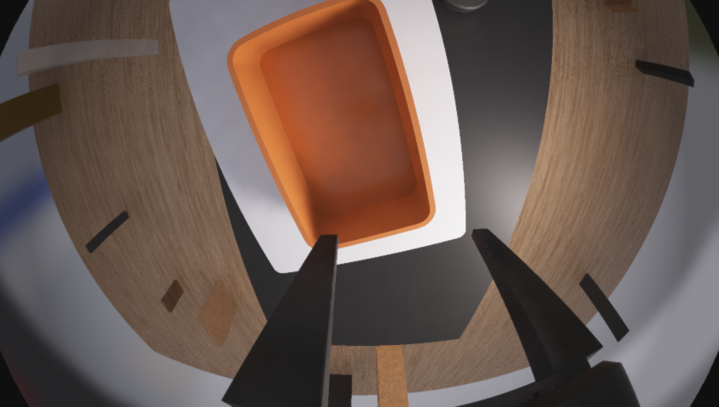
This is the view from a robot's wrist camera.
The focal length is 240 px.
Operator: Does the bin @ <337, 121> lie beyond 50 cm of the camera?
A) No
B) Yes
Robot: A
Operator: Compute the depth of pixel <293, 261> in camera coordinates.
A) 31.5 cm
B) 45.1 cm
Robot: B
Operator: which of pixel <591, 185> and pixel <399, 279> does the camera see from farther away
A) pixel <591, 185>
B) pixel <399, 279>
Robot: A
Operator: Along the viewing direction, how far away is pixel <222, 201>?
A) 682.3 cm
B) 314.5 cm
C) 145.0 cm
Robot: C
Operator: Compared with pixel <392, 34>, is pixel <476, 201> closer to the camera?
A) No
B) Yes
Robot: A
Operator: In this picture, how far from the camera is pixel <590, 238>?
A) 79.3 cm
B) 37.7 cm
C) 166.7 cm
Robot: C
